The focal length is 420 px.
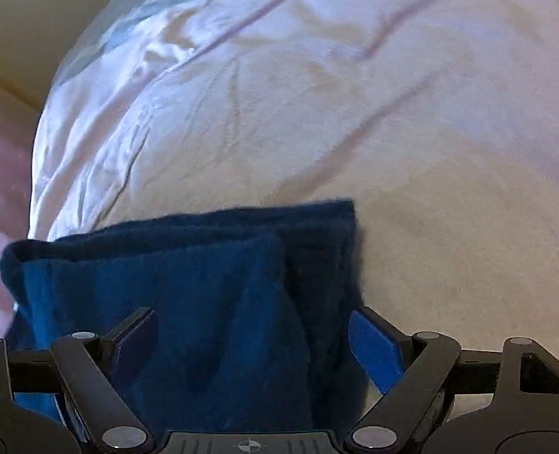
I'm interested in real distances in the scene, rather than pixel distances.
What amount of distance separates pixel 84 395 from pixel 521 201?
0.684 feet

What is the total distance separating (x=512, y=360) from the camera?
7.8cm

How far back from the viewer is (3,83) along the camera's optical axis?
131.9 cm

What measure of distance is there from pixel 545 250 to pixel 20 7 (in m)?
1.60

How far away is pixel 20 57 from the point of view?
50.14 inches

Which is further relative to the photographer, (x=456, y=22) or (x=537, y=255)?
(x=456, y=22)

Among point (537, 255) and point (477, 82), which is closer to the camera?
point (537, 255)

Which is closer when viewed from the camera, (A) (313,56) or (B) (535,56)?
(B) (535,56)

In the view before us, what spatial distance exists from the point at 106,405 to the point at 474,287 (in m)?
0.17

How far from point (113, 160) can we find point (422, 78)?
312 millimetres

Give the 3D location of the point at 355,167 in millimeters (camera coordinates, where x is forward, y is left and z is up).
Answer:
(264, -48, 37)

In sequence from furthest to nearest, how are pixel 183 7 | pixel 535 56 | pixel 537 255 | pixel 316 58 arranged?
pixel 183 7
pixel 316 58
pixel 535 56
pixel 537 255

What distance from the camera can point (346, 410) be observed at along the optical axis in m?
0.18

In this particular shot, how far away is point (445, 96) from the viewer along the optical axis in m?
0.25

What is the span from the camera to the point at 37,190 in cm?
51.3

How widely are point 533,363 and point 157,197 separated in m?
0.33

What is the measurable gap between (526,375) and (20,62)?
1.70 meters

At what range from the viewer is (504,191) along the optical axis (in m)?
0.20

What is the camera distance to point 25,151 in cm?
128.3

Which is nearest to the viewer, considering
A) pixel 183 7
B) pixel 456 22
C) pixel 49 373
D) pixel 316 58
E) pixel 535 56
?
pixel 49 373

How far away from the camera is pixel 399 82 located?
276 millimetres

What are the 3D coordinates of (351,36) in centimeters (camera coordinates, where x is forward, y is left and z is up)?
(32.5, -6.1, 15.6)

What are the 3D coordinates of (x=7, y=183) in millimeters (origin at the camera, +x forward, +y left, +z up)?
(1164, 871, 134)
